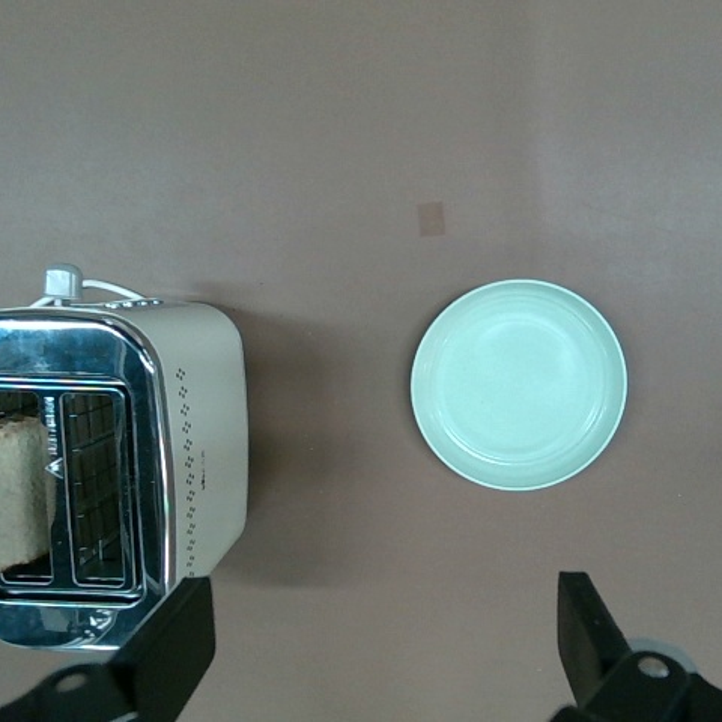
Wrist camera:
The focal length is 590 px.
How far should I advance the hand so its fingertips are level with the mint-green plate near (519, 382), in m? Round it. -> 0.39
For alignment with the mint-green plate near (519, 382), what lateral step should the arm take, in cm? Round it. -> right: 10
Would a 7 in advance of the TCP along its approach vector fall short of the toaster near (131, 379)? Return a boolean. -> true
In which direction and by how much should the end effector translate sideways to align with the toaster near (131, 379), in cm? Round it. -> left: 19
